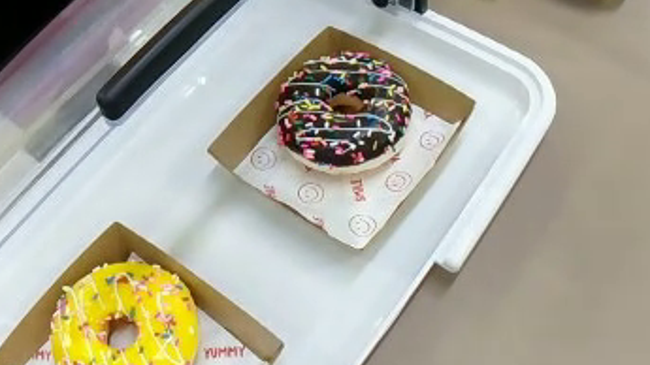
Operator: If the sprinkled chocolate donut near <343, 110> tows the yellow donut near <142, 294> behind it, which way is the pair heading in the image, right or left?
(A) left
(B) right
Robot: (B)
Operator: Were the wrist camera rolled upside down about its lens axis, would the sprinkled chocolate donut near <343, 110> show up to the right or left of the yellow donut near <142, 294>?
(A) left
(B) right
Robot: (A)
